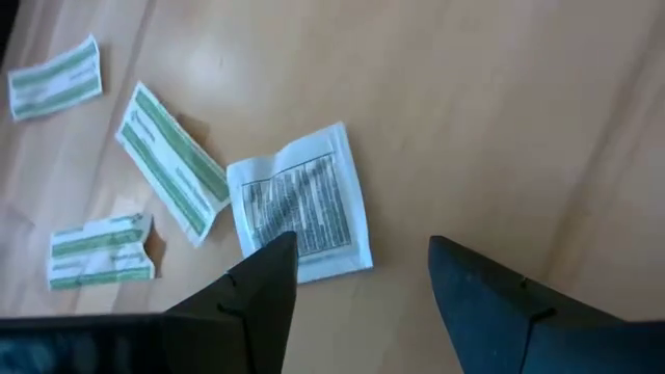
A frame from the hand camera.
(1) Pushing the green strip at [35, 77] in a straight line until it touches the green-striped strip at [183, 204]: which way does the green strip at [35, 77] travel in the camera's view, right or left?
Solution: right
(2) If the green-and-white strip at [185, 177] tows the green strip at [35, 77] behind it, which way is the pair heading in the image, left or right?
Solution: right
